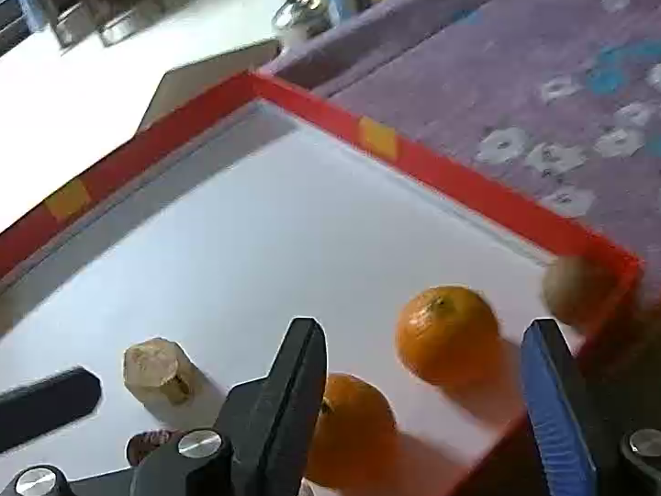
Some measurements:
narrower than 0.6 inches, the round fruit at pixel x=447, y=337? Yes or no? no
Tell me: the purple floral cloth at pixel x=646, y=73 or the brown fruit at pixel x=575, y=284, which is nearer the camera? the brown fruit
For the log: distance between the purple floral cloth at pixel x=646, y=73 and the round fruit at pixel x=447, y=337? around 7.9 inches
